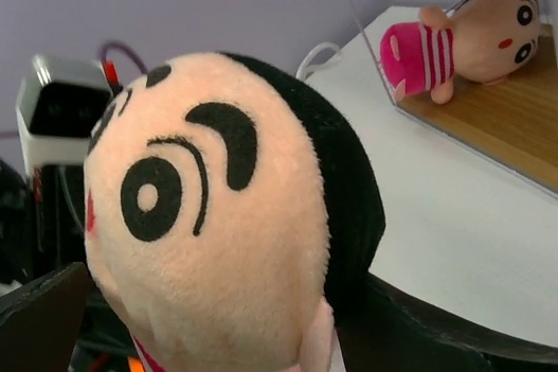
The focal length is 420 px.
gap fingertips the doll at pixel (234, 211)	2in
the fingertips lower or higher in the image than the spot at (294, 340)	higher
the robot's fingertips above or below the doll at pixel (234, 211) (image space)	below
